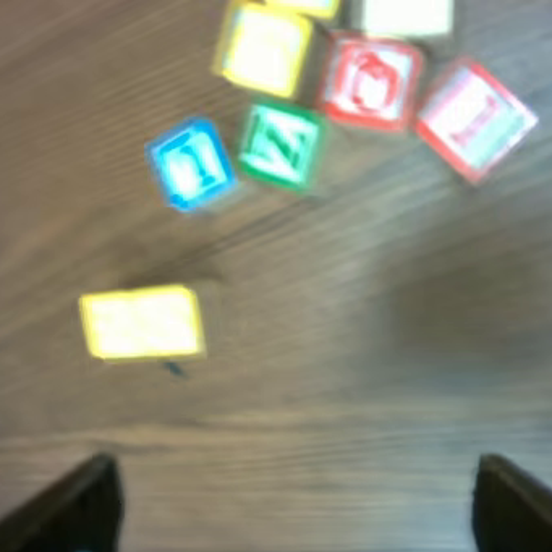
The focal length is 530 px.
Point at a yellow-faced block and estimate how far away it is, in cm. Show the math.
Pixel: (143, 322)
Opposite edges: (138, 290), (145, 356)
Size in the image = √((145 - 138)² + (356 - 290)²) = 66 px
Real size ≈ 3.0 cm
Distance from the camera = focal length · real size / size in the image = 530 · 3.0 / 66 = 24.1 cm
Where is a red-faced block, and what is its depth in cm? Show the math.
Pixel: (369, 88)
Opposite edges: (362, 127), (379, 38)
Size in the image = √((379 - 362)² + (127 - 38)²) = 91 px
Real size ≈ 3.1 cm
Distance from the camera = focal length · real size / size in the image = 530 · 3.1 / 91 = 18.1 cm
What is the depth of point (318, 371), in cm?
24.5
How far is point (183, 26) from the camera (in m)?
0.245
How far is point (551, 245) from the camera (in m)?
0.203
